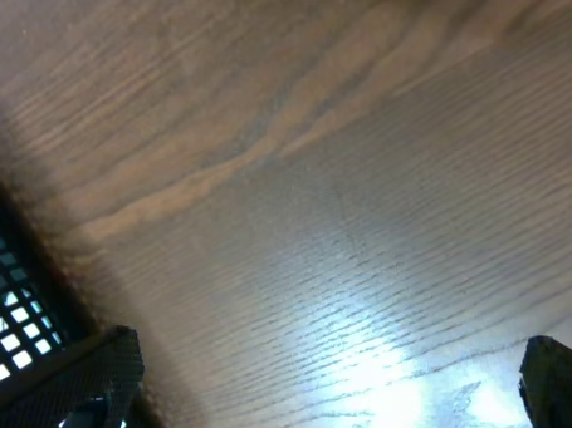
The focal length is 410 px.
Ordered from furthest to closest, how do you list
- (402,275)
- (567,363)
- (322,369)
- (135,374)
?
(322,369), (402,275), (135,374), (567,363)

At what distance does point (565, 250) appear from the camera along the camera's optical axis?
0.707 feet

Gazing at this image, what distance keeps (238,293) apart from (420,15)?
20.0 cm

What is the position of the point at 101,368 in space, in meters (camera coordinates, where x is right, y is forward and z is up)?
(-0.037, 0.086, -0.031)

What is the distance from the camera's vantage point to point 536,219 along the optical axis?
216 millimetres

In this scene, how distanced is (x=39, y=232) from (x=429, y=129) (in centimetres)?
27.4

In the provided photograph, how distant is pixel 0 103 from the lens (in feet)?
0.96

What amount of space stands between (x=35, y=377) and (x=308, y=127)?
193 millimetres

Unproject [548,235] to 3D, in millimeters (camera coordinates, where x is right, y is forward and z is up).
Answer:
(149, 216, -12)

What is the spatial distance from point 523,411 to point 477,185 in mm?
147

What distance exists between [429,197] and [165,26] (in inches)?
7.36

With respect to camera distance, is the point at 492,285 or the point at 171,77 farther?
the point at 171,77

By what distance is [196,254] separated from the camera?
27.7cm

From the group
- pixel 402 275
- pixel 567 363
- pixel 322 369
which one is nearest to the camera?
pixel 567 363

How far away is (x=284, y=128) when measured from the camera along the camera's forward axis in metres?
0.24

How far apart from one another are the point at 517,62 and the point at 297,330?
0.21m

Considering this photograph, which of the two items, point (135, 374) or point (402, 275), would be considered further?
point (402, 275)

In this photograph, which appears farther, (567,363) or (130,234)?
(130,234)

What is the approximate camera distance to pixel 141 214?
28.2 centimetres

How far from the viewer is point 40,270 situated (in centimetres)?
30.3

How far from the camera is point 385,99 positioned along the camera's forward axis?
0.741 ft

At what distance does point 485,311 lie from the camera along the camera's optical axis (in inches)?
9.22

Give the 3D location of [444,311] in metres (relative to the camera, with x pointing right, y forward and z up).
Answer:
(0.097, 0.241, -0.060)
